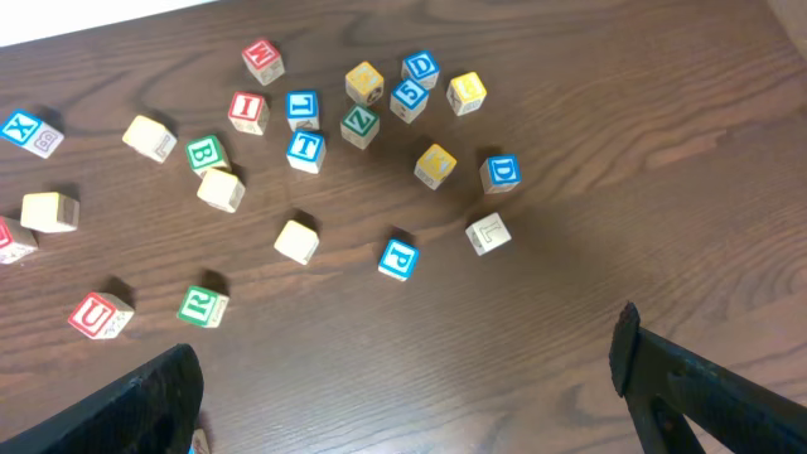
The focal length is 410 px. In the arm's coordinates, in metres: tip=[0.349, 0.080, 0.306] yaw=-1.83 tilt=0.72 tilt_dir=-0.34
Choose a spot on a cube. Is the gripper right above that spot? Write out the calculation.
Cube: pixel (102, 314)
Where the gripper would land: (377, 354)
Error right in the image ≈ -0.241 m
Error up in the image ≈ 0.031 m
Image right, in the arm's axes = (cos(yaw), sin(yaw)) = (cos(-1.83), sin(-1.83)) = (-0.256, -0.967)
Image up, in the arm's axes = (-sin(yaw), cos(yaw)) = (0.967, -0.256)
Move = error right × image right + error up × image up = -0.241 × (-0.256, -0.967) + 0.031 × (0.967, -0.256) = (0.092, 0.225) m
Goal = tip + move = (0.349, 0.080) + (0.092, 0.225) = (0.441, 0.305) m
Distance to move = √(0.092² + 0.225²) = 0.243 m
Lined up (within 0.02 m)? 0.243 ≥ 0.02, so no
